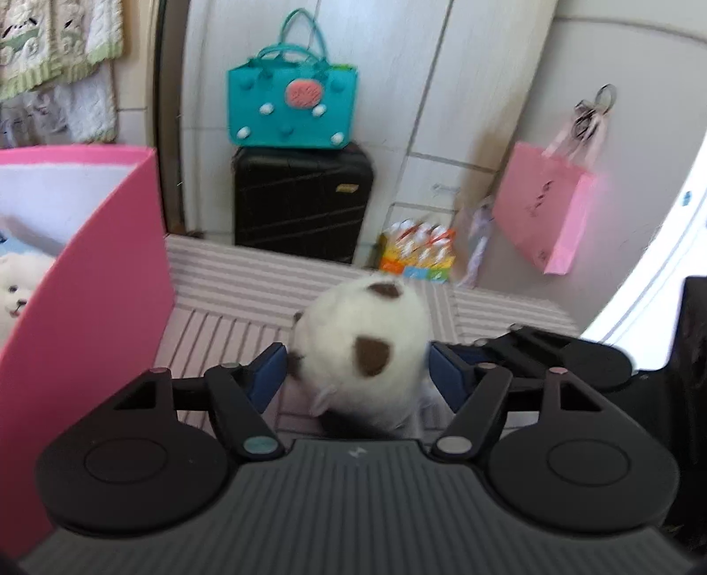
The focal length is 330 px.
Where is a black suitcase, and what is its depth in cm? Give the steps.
Location: (300, 202)
Opposite edges: (234, 205), (366, 202)
Span in pixels = √((366 − 234)² + (205 − 202)²) = 132 px
Physical span ≈ 31.9 cm
Distance from the camera = focal length × physical span / span in pixels = 330 × 31.9 / 132 = 79.8 cm
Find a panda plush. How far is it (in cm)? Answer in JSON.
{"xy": [357, 356], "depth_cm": 13.5}
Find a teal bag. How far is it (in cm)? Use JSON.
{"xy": [283, 102], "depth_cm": 63.3}
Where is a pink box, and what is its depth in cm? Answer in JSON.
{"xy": [89, 330], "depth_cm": 9.4}
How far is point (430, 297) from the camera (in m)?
0.26
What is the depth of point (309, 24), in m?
0.65
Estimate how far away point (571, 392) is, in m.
0.07
